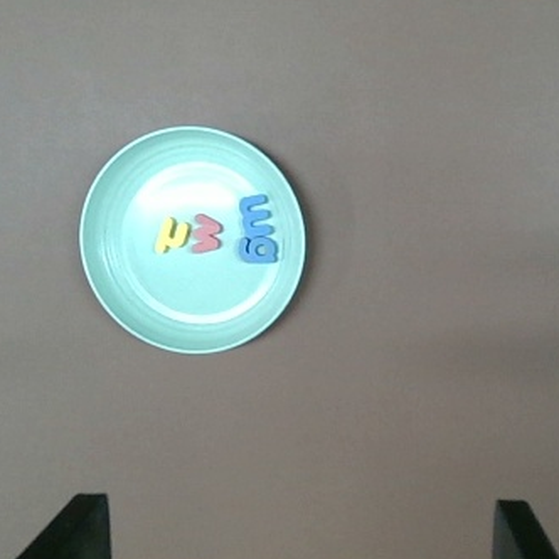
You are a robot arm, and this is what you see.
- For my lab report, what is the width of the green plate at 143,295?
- Approximately 20.1 centimetres.
